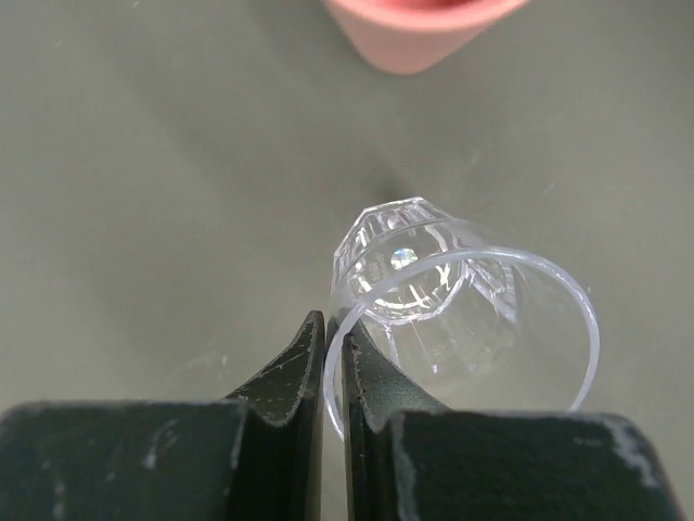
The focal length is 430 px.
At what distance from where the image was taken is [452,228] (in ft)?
0.771

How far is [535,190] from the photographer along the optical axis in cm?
23.4

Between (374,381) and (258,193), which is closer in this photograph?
(374,381)

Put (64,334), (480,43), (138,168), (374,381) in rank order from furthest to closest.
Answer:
(64,334) > (138,168) > (480,43) > (374,381)

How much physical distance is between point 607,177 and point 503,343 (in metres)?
0.108

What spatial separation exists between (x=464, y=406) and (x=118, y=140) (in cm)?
25.5

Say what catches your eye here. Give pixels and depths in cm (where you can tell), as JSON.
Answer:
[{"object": "clear glass tumbler", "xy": [434, 271]}, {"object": "cup", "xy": [418, 27], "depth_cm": 10.5}]

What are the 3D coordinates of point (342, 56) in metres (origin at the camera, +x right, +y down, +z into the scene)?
(-0.003, -0.110, 0.224)

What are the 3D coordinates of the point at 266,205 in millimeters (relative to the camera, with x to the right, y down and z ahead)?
(-46, -33, 244)

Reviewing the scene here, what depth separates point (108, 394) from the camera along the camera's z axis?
0.913 feet

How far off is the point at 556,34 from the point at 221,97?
179 mm

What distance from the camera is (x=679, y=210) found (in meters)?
0.232

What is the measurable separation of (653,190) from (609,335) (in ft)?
0.283

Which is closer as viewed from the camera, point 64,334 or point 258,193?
point 258,193

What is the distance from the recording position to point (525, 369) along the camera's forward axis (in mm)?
252

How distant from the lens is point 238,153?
9.37 inches

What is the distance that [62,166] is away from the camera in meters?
0.245

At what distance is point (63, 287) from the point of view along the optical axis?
262 mm
